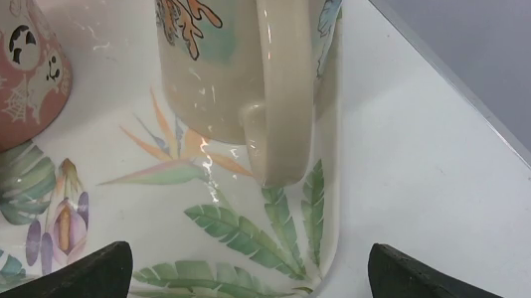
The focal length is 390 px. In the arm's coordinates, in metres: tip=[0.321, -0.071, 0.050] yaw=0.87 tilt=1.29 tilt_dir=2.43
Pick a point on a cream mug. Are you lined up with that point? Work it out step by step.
Cream mug: pixel (246, 31)
Where the gripper would land if it went straight down: (248, 278)
Offset right in the picture ~ -0.004 m
Offset up in the picture ~ 0.074 m
Picture right, in the arm's axes = (cos(yaw), sin(yaw)) = (cos(0.87), sin(0.87)) = (0.645, 0.764)
Picture up, in the arm's axes = (-sin(yaw), cos(yaw)) = (-0.764, 0.645)
Move = offset right * picture right + offset up * picture up = -0.004 * (0.645, 0.764) + 0.074 * (-0.764, 0.645) = (-0.059, 0.045) m
Target = tip + move = (0.321, -0.071) + (-0.059, 0.045) = (0.262, -0.026) m
Length of the move = sqrt((-0.059)**2 + 0.045**2) = 0.074 m
Lined up (within 0.02 m)? 0.074 >= 0.02, so no
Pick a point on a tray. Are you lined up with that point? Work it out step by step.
Tray: pixel (226, 246)
Where the gripper would land if it went straight down: (248, 278)
Offset right in the picture ~ -0.011 m
Offset up in the picture ~ 0.016 m
Picture right, in the arm's axes = (cos(yaw), sin(yaw)) = (cos(0.87), sin(0.87)) = (0.645, 0.764)
Picture up, in the arm's axes = (-sin(yaw), cos(yaw)) = (-0.764, 0.645)
Move = offset right * picture right + offset up * picture up = -0.011 * (0.645, 0.764) + 0.016 * (-0.764, 0.645) = (-0.019, 0.002) m
Target = tip + move = (0.321, -0.071) + (-0.019, 0.002) = (0.302, -0.069) m
Length of the move = sqrt((-0.019)**2 + 0.002**2) = 0.019 m
Lined up (within 0.02 m)? 0.019 < 0.02, so yes
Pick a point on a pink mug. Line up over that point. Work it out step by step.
Pink mug: pixel (7, 74)
Where the gripper would land if it went straight down: (248, 278)
Offset right in the picture ~ -0.109 m
Offset up in the picture ~ 0.078 m
Picture right, in the arm's axes = (cos(yaw), sin(yaw)) = (cos(0.87), sin(0.87)) = (0.645, 0.764)
Picture up, in the arm's axes = (-sin(yaw), cos(yaw)) = (-0.764, 0.645)
Move = offset right * picture right + offset up * picture up = -0.109 * (0.645, 0.764) + 0.078 * (-0.764, 0.645) = (-0.130, -0.033) m
Target = tip + move = (0.321, -0.071) + (-0.130, -0.033) = (0.191, -0.104) m
Length of the move = sqrt((-0.130)**2 + (-0.033)**2) = 0.134 m
Lined up to begin with (within 0.02 m)? 0.134 >= 0.02, so no
